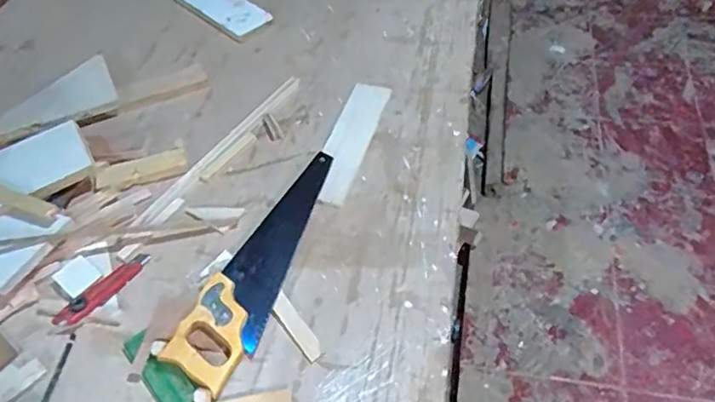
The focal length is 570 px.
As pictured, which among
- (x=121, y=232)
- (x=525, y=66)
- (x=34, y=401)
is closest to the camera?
(x=34, y=401)

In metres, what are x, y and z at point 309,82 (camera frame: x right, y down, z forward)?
(-0.094, -0.233, 1.129)

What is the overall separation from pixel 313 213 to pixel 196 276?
19.8cm

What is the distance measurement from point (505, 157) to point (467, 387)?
2.604 ft

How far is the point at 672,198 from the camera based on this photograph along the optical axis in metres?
1.618

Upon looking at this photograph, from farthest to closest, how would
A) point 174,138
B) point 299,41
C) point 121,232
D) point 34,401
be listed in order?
point 299,41 > point 174,138 > point 121,232 > point 34,401

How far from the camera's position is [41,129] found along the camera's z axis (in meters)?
1.032

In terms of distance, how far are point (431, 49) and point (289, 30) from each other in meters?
0.322

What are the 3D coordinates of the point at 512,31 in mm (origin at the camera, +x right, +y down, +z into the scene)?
(603, -656, 2232)

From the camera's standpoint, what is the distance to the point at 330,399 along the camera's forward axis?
714 mm

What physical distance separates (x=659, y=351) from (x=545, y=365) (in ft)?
0.874

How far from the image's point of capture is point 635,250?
59.96 inches

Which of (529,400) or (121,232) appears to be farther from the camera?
(529,400)

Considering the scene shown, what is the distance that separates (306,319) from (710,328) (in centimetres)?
108.3

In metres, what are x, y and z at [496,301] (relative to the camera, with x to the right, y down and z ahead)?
(0.355, 0.257, 1.465)

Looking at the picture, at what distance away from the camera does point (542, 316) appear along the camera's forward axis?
4.664 feet

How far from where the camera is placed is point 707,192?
1.633m

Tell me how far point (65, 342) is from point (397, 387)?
0.454 m

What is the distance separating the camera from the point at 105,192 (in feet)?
3.124

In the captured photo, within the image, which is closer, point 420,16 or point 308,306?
point 308,306

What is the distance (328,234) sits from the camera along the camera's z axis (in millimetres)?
874

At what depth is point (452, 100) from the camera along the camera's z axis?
41.39 inches

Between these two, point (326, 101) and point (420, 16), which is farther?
point (420, 16)
